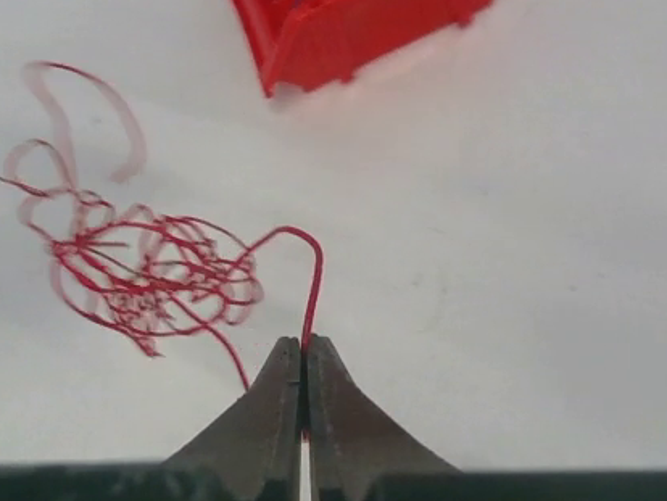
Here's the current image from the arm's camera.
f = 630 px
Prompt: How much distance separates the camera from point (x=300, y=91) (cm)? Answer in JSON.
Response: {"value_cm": 45.8}

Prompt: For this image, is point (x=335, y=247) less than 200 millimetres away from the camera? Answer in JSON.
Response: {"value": false}

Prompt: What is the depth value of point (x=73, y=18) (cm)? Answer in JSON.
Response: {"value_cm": 56.8}

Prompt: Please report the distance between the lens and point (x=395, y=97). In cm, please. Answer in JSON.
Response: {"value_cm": 43.3}

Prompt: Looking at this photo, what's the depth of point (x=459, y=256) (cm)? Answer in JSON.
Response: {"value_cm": 37.4}

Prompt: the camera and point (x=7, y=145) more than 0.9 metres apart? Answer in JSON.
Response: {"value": false}

